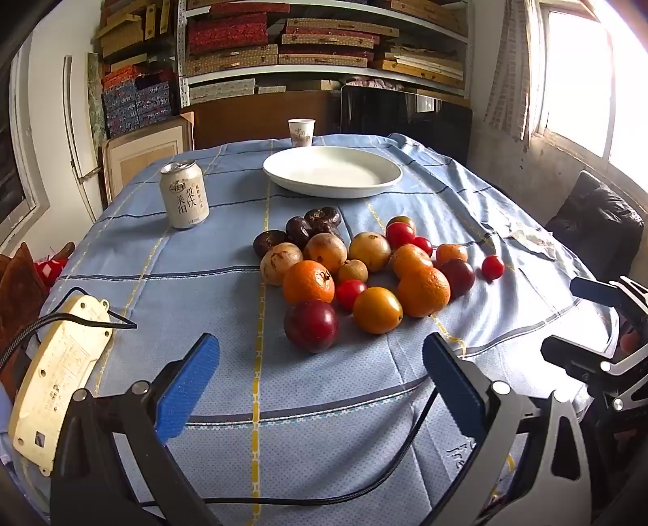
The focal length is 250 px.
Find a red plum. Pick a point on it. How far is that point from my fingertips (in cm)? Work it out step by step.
Where the fingertips would meet: at (320, 331), depth ≈ 13.1 cm
Red plum: at (310, 325), depth ≈ 16.6 cm
Ahead = object depth − fingertip depth = 16.6 − 13.1 = 3.5 cm
Right of the fingertips ≈ -0.6 cm
Down from the fingertips ≈ 0.5 cm
Distance = √(ahead² + right² + down²) = √(3.5² + (-0.6)² + 0.5²) = 3.6 cm
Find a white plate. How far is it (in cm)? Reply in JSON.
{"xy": [332, 169], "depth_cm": 48.5}
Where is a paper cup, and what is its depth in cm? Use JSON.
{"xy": [301, 131], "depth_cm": 58.5}
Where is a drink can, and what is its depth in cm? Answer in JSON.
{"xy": [184, 194], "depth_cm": 28.9}
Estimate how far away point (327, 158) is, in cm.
52.6
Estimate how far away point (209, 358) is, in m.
0.096
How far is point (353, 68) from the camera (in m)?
1.141
